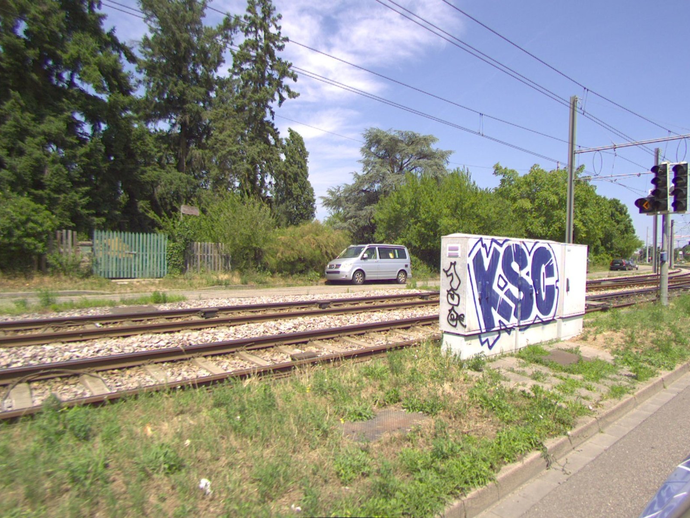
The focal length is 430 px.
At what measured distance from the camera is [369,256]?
69.4 ft

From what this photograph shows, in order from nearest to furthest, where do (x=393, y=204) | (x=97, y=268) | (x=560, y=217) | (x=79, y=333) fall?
(x=79, y=333) < (x=97, y=268) < (x=393, y=204) < (x=560, y=217)

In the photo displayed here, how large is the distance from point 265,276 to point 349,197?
31655mm

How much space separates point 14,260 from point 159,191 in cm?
1150

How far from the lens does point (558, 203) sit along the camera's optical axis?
40.2m

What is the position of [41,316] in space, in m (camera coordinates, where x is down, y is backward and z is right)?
(1.10, -8.54, -6.01)

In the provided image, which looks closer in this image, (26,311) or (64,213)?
(26,311)

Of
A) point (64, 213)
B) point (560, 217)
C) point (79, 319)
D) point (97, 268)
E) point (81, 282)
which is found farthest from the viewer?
point (560, 217)

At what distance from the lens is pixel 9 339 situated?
20.4 ft

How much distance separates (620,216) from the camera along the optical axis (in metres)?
63.4

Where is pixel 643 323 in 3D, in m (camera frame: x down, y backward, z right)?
(1.07, -7.32, 5.12)

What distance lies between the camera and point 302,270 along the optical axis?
885 inches

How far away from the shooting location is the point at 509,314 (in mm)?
5282

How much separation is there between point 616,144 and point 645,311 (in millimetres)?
18977

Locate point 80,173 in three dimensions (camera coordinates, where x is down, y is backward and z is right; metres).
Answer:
(-3.86, -20.19, -12.45)

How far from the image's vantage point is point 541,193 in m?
39.0

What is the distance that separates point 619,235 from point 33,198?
67.9 metres

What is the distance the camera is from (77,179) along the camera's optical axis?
19.6m

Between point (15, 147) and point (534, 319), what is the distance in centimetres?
2134

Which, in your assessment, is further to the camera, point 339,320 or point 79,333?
point 339,320

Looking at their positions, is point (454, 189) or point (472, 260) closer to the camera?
point (472, 260)

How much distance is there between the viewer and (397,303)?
37.4ft

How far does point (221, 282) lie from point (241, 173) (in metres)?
7.03
